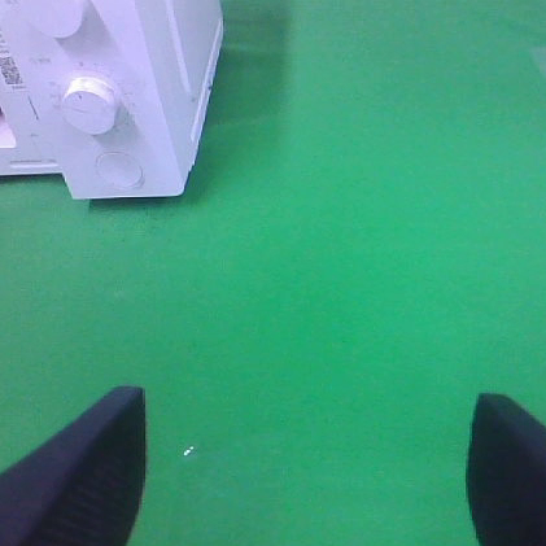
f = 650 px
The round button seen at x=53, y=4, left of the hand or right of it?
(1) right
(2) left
(2)
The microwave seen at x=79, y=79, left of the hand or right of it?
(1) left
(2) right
(1)
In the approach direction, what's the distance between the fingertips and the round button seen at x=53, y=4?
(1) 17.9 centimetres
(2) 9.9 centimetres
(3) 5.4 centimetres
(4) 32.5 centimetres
(4)
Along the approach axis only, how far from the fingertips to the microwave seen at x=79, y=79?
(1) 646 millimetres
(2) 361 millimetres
(2)
